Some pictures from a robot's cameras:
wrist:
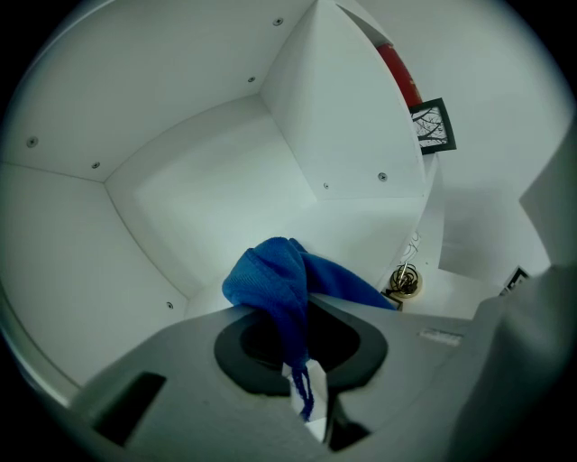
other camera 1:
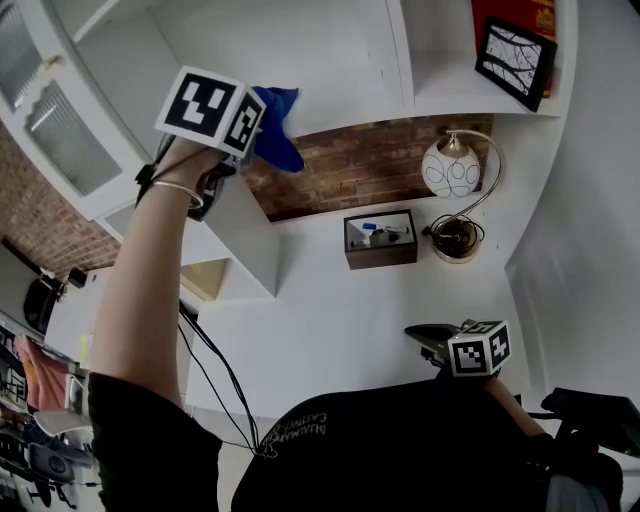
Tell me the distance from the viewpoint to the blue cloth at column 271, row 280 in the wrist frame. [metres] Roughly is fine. 0.09m
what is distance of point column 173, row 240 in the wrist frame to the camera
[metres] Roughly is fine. 0.22m
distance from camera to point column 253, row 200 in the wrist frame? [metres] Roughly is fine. 0.28m
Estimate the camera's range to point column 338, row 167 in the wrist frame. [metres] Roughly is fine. 0.23m
